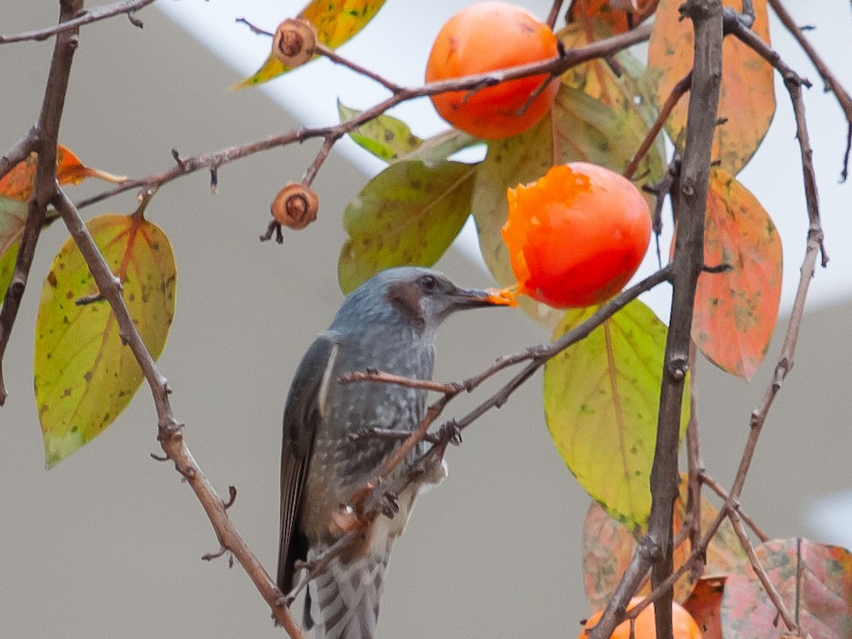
Let me know the depth of the speckled leaf @ (91, 332). (in m)
around 0.936m
Please report the distance between the lens and the point at (576, 380). (in m)
around 0.921m
Camera distance of the point at (598, 138)? (in m)
around 0.979m
